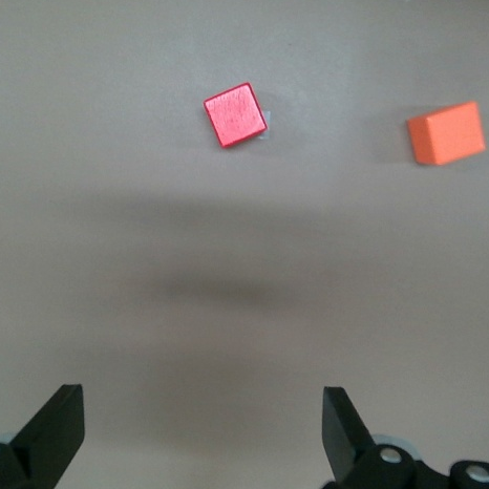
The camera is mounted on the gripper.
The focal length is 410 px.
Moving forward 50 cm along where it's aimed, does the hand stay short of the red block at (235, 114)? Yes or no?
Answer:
no
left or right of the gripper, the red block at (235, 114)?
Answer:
Should be right.
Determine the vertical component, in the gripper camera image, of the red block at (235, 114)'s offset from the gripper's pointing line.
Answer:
Go 16.4 cm up.
